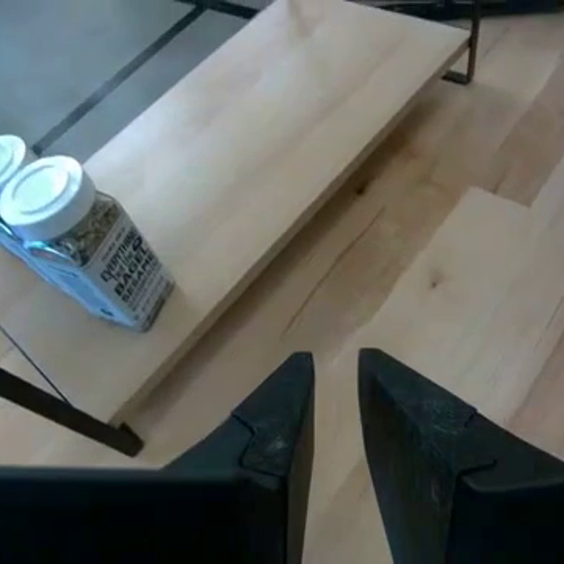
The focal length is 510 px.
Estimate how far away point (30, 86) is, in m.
2.165
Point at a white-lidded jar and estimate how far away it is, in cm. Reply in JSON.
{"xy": [72, 226], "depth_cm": 23.9}
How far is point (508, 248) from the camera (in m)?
0.340
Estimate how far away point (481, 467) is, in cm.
5.9
